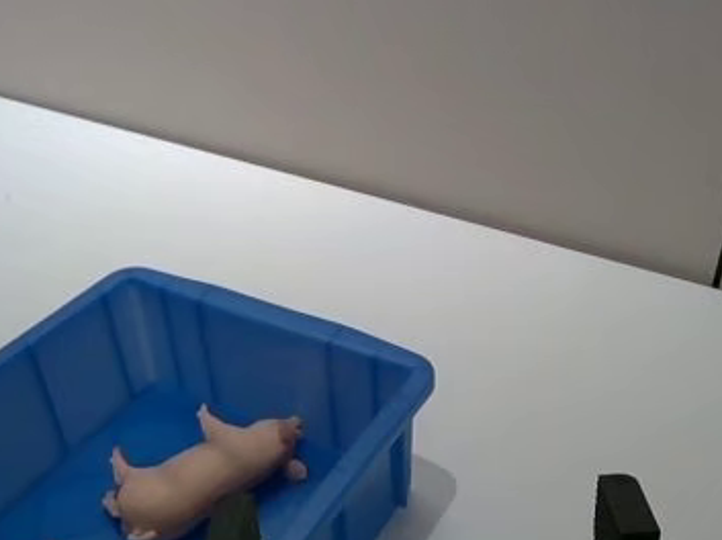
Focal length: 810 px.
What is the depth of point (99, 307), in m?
0.39
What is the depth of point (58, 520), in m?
0.36
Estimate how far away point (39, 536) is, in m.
0.35
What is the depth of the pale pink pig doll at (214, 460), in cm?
35.9
